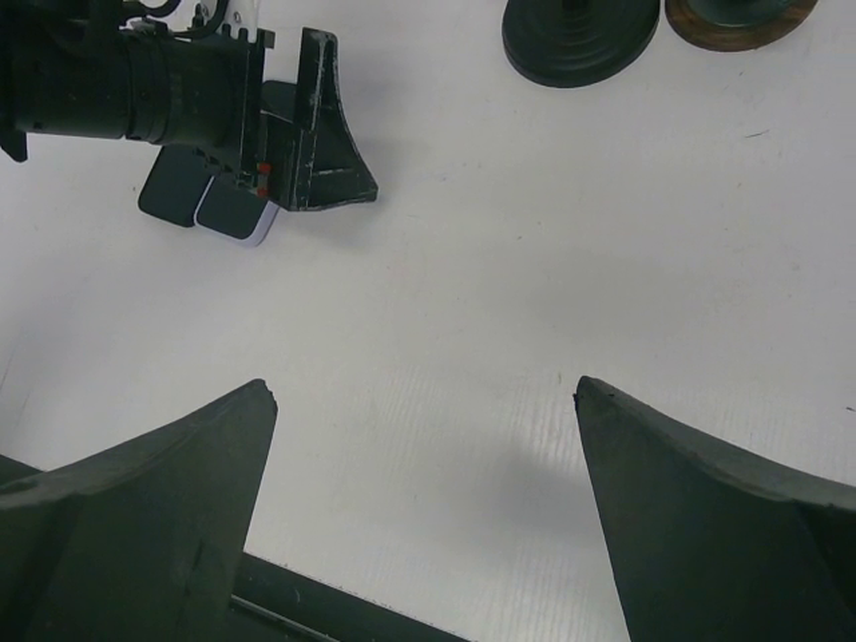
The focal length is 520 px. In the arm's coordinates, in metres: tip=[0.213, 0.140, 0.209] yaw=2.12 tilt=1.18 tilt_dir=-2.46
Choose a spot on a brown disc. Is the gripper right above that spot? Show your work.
Brown disc: pixel (712, 36)
Spot straight below the gripper: (528, 435)
Error right in the image ~ 0.139 m
Error up in the image ~ 0.258 m
Image right, in the arm's axes = (cos(yaw), sin(yaw)) = (cos(2.12), sin(2.12)) = (-0.522, 0.853)
Image up, in the arm's axes = (-sin(yaw), cos(yaw)) = (-0.853, -0.522)
Move = error right * image right + error up * image up = 0.139 * (-0.522, 0.853) + 0.258 * (-0.853, -0.522) = (-0.293, -0.016) m
Target = tip + move = (0.213, 0.140) + (-0.293, -0.016) = (-0.080, 0.124) m
Distance to move = sqrt((-0.293)**2 + (-0.016)**2) = 0.293 m
Lined up (within 0.02 m)? 0.293 >= 0.02, so no
